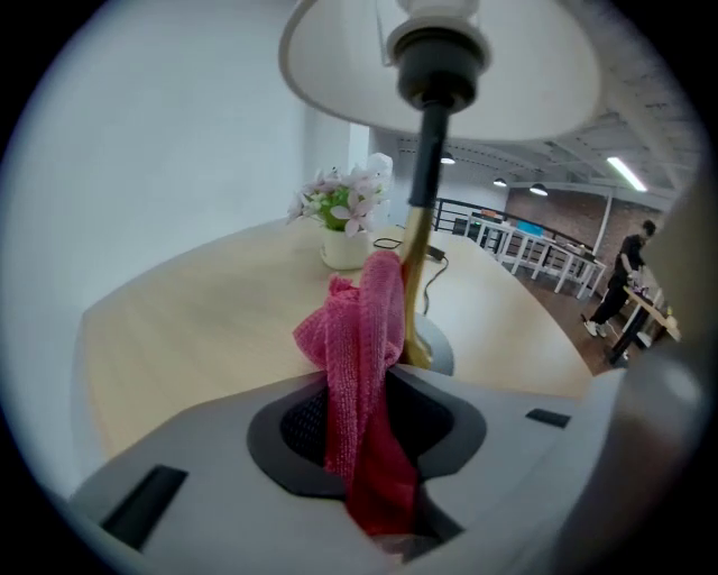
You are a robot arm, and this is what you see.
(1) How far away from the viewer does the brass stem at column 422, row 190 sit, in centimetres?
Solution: around 8.5 centimetres
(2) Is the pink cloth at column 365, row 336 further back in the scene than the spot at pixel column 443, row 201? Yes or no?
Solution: no
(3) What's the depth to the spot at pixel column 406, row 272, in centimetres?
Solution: around 11.4 centimetres
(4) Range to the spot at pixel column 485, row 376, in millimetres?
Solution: around 145 millimetres
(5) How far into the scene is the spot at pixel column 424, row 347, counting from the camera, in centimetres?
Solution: around 15.1 centimetres
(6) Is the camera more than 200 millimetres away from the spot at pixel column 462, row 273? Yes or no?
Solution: yes
